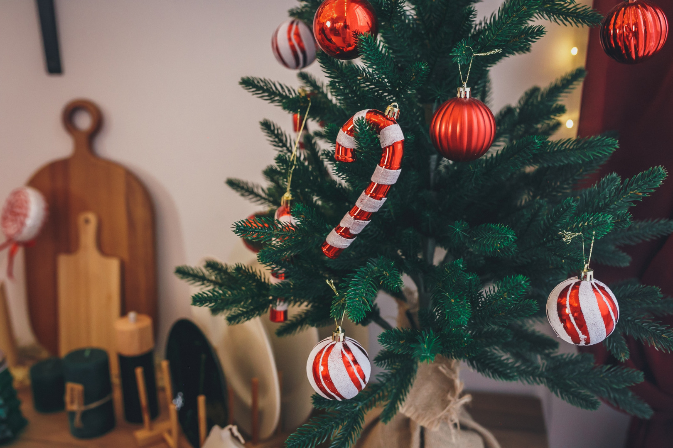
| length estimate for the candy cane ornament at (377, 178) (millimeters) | 129 |
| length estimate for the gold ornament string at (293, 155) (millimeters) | 109 |
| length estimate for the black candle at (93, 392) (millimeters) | 125 |
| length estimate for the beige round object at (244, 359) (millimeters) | 264 |
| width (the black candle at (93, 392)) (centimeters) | 6.5 |
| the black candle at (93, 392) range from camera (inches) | 27.8 |
